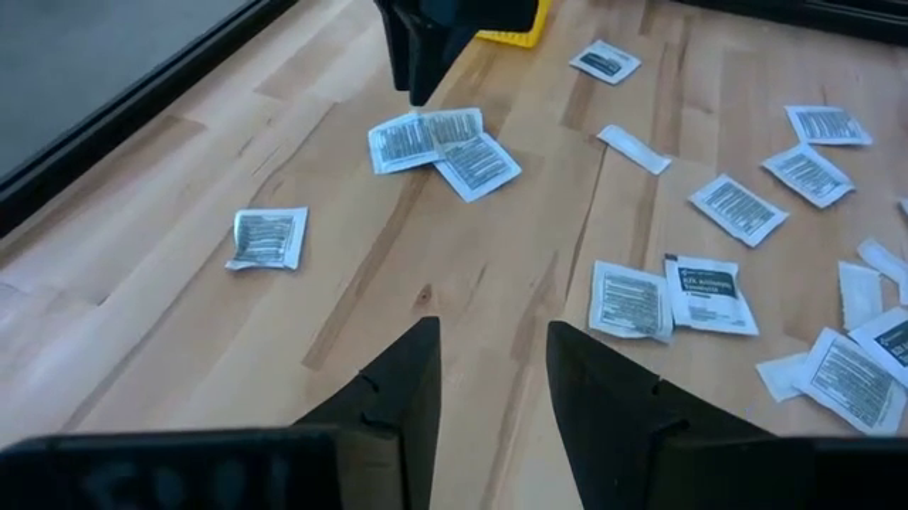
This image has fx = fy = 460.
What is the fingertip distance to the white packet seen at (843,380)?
26.6 cm

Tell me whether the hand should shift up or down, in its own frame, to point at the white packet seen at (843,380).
down

